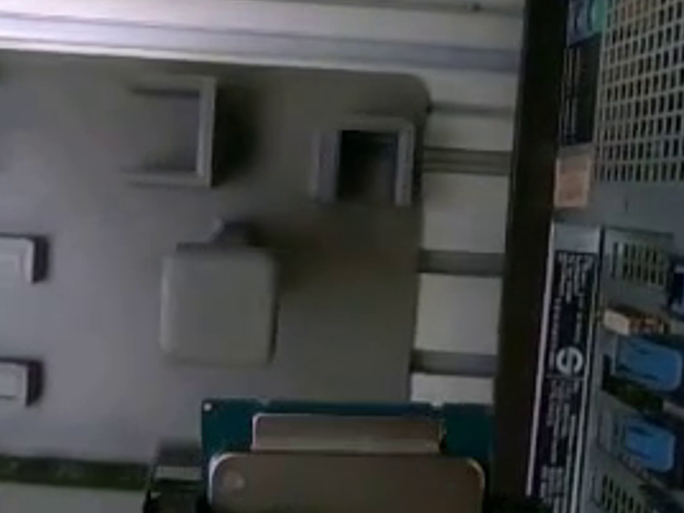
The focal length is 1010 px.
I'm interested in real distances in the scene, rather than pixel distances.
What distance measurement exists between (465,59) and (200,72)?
0.10 m

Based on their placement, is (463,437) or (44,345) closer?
(463,437)

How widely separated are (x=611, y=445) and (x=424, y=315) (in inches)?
3.30

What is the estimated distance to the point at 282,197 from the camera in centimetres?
38.3

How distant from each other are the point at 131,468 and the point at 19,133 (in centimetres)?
13.5

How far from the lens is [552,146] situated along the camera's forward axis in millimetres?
376

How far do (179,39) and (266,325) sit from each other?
0.17 m

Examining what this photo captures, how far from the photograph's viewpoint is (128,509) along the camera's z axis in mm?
387

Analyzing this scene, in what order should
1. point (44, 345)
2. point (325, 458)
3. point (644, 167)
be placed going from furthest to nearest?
point (44, 345) → point (644, 167) → point (325, 458)

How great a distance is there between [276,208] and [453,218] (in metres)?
0.07

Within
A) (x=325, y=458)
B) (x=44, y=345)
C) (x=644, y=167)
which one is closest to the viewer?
(x=325, y=458)

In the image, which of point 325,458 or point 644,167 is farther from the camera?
point 644,167

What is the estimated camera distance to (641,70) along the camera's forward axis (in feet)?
0.99

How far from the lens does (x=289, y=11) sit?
1.261 feet

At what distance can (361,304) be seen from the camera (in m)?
0.39

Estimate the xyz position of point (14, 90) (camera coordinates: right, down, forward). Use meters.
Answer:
(-0.124, -0.063, 0.373)

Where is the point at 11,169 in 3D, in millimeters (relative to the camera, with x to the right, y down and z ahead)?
(-126, -33, 374)

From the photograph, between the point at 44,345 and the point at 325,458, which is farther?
the point at 44,345

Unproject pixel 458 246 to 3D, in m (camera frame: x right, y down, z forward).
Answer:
(0.044, -0.004, 0.396)

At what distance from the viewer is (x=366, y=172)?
14.66 inches

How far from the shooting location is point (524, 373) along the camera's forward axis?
383mm

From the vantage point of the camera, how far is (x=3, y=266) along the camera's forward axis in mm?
371

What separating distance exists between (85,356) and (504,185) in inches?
6.85
